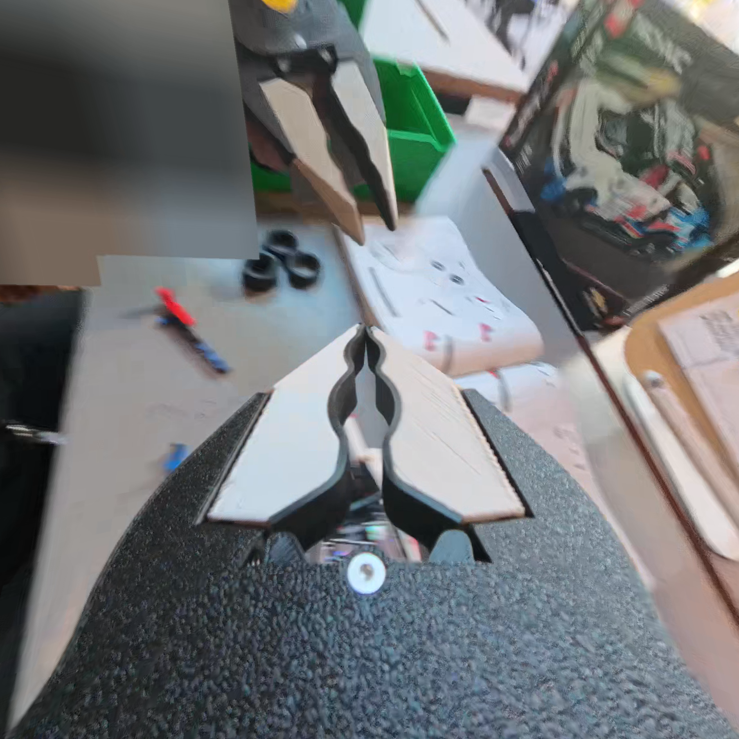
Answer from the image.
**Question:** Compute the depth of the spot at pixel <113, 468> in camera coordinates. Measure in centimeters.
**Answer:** Approx. 26 centimeters.

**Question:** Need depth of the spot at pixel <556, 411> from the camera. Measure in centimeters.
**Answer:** Approx. 37 centimeters.

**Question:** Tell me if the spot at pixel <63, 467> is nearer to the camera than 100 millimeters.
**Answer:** Nope.

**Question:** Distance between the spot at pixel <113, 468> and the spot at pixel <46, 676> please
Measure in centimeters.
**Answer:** Approx. 12 centimeters.

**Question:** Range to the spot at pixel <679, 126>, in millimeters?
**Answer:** Approx. 380 millimeters.

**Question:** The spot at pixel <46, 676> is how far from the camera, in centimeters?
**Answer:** Approx. 21 centimeters.

